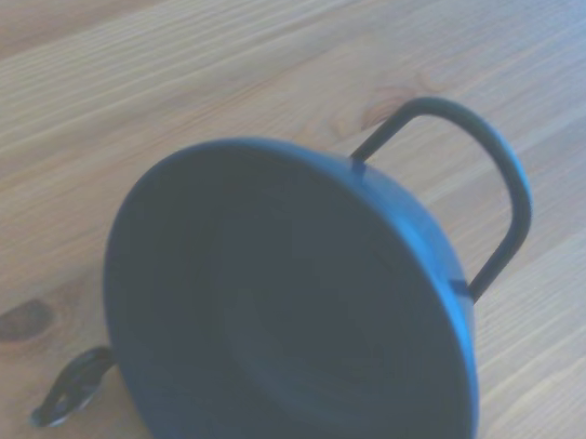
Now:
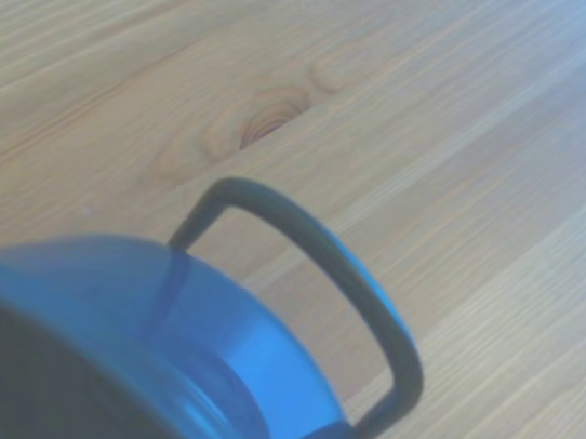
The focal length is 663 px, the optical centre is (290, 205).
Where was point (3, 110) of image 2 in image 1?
[191, 89]
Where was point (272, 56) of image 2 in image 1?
[389, 62]
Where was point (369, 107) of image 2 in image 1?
[463, 106]
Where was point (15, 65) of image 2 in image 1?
[199, 57]
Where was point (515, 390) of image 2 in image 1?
[571, 331]
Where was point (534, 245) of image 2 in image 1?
out of view
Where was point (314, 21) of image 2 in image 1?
[422, 37]
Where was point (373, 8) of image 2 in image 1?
[469, 30]
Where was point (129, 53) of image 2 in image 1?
[281, 53]
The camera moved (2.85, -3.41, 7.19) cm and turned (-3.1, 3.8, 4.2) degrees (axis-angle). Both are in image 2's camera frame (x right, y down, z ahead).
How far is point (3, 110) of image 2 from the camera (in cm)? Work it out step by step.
Same point in image 1: (191, 89)
Lens distortion: small
With the camera's turn undone = (191, 89) rotated by (3.1, -3.8, -4.2) degrees = (134, 59)
Shift in x = 134 - 3 = 131 px
Pixels from centre = 134 - 290 = -156 px
Depth = (focal length * move right - pixels from centre * move ahead) / shift = (663 * 2.85 - (-156) * 7.19) / 131 = (1889.55 - (-1121.64)) / 131 = 3011.19 / 131 = 23.0 cm
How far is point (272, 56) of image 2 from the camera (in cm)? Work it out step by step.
Same point in image 1: (389, 62)
Lens distortion: small
With the camera's turn undone = (389, 62) rotated by (3.1, -3.8, -4.2) degrees = (333, 20)
Shift in x = 333 - 272 = 61 px
Pixels from centre = 333 - 290 = 43 px
Depth = (focal length * move right - pixels from centre * move ahead) / shift = (663 * 2.85 - 43 * 7.19) / 61 = (1889.55 - 309.17) / 61 = 1580.38 / 61 = 25.9 cm
